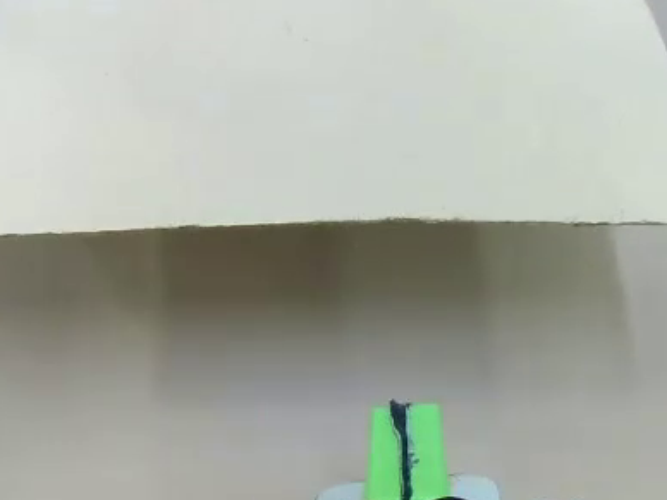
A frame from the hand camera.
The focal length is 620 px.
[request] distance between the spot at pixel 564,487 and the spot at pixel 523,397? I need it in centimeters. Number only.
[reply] 5.1
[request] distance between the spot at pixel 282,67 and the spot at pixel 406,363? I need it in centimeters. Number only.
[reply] 15.2
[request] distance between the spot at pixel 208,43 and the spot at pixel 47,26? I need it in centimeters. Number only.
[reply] 7.4
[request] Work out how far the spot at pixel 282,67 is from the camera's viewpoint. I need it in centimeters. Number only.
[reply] 23.3
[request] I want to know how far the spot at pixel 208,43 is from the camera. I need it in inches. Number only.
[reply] 9.3
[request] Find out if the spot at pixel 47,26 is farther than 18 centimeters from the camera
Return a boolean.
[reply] True
